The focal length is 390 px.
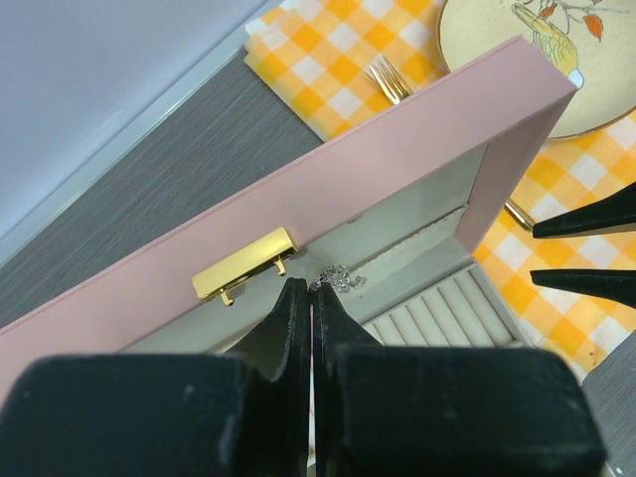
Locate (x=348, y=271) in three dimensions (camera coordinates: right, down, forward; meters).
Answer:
(0.017, 0.018, 0.230)

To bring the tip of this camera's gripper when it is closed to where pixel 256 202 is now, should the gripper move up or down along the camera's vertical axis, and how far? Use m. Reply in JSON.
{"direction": "up", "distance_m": 0.030}

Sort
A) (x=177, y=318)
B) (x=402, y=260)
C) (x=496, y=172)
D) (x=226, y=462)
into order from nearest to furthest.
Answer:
1. (x=226, y=462)
2. (x=177, y=318)
3. (x=496, y=172)
4. (x=402, y=260)

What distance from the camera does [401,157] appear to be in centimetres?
12.0

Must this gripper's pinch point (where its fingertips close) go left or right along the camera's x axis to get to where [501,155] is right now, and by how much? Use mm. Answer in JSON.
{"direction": "right", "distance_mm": 84}

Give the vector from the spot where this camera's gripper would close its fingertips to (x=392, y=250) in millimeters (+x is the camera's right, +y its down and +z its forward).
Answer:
(47, -12, 84)

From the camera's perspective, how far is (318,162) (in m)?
0.124

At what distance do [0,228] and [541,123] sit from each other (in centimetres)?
47.5

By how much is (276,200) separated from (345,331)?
0.049m

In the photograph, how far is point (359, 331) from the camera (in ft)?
0.307

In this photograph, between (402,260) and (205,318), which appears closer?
(205,318)

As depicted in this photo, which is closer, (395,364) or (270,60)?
(395,364)

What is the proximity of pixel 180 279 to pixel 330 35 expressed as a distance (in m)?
0.353

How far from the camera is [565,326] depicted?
32.8 centimetres

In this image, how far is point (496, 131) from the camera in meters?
0.118

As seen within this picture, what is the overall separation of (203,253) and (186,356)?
90mm

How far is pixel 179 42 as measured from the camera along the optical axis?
1.290 feet

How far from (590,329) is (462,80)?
302mm

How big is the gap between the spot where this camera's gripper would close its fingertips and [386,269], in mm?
116

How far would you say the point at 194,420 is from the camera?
31 mm

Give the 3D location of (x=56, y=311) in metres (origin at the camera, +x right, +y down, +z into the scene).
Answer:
(-0.085, 0.023, 0.124)

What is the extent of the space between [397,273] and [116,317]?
194mm

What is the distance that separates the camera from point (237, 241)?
0.394ft

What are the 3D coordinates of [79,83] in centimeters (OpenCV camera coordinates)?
(-21.6, -14.1, 34.8)

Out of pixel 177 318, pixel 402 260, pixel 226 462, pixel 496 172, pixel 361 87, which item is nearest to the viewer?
pixel 226 462

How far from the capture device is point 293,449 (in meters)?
0.067

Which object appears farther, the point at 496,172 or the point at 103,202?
the point at 103,202
